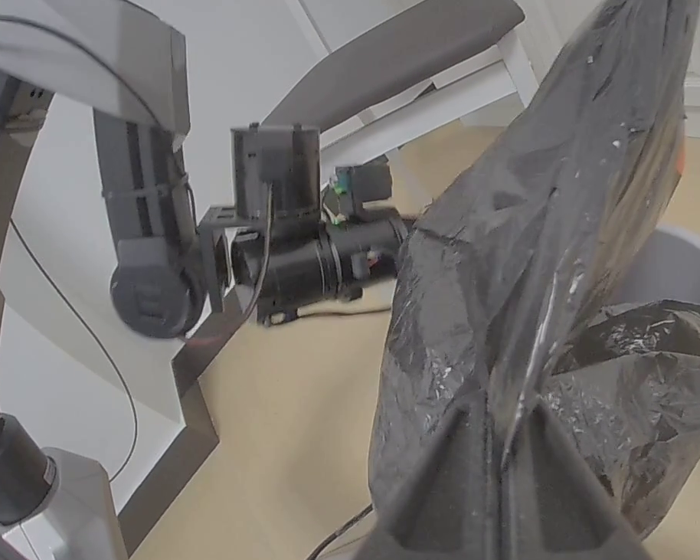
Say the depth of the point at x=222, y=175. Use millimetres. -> 1038 mm
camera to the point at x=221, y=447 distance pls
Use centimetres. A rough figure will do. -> 93 cm
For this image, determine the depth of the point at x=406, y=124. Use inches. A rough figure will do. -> 17 in
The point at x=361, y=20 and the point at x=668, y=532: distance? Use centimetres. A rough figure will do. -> 121 cm
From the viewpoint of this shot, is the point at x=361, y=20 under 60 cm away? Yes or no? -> no
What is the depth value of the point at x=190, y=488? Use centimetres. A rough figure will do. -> 91 cm
